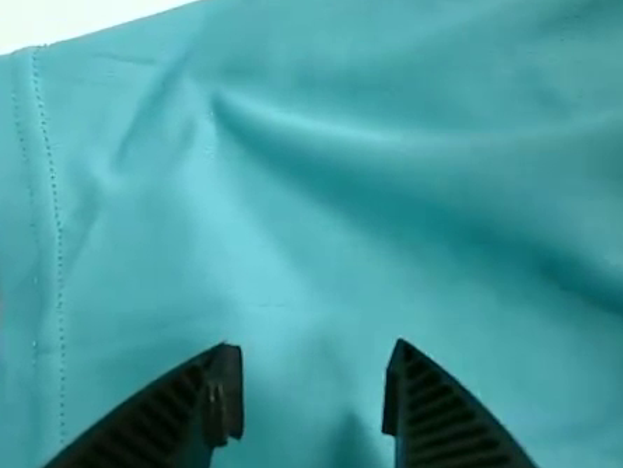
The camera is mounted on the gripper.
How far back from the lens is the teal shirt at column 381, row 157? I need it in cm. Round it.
17 centimetres.
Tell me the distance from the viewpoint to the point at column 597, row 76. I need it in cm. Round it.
17 centimetres.
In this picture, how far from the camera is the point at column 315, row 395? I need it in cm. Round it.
15 centimetres.
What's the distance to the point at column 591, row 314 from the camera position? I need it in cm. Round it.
15 centimetres.
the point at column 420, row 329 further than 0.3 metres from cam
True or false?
False.
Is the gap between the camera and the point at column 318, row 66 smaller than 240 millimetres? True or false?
True.
